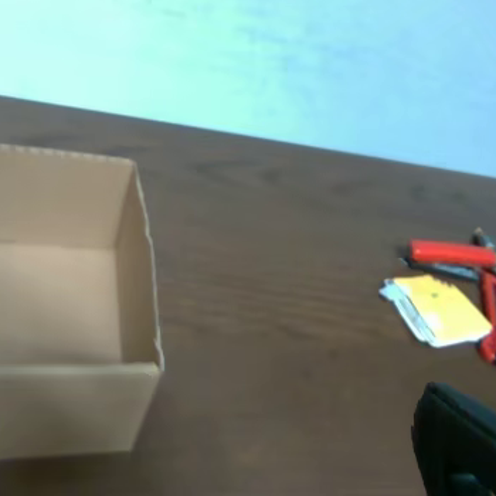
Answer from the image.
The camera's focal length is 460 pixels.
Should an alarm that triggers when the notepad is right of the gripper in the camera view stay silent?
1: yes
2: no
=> 2
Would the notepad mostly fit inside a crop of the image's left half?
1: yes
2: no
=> 2
